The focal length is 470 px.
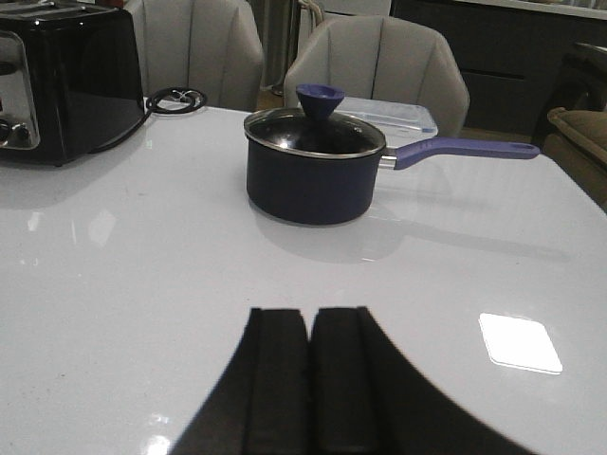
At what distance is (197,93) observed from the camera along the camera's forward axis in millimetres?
932

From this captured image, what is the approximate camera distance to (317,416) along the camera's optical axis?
8.0 cm

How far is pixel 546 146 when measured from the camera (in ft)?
5.240

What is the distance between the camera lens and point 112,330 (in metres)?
0.365

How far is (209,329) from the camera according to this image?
378mm

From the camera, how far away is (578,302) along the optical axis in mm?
463

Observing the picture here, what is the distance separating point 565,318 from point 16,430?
0.446 meters

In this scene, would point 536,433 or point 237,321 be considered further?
point 237,321

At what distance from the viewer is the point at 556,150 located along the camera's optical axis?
1520 millimetres

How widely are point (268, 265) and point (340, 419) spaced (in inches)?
15.27

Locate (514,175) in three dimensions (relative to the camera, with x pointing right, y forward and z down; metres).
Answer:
(0.344, 0.755, -0.065)

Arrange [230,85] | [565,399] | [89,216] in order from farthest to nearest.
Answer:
[230,85] → [89,216] → [565,399]

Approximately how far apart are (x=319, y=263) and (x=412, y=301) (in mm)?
99

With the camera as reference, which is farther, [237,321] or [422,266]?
[422,266]

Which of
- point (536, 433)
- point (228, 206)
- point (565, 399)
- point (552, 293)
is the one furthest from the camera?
point (228, 206)

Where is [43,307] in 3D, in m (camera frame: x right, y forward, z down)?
(-0.207, 0.379, 0.073)

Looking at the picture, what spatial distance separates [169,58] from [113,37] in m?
0.926

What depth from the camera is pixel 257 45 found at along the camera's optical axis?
4.778 feet

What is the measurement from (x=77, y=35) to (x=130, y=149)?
0.546 ft

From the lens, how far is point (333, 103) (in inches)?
21.04

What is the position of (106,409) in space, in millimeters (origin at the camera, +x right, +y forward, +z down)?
(-125, 304, 125)

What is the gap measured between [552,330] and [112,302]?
15.11 inches

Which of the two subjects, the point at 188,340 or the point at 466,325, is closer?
the point at 188,340
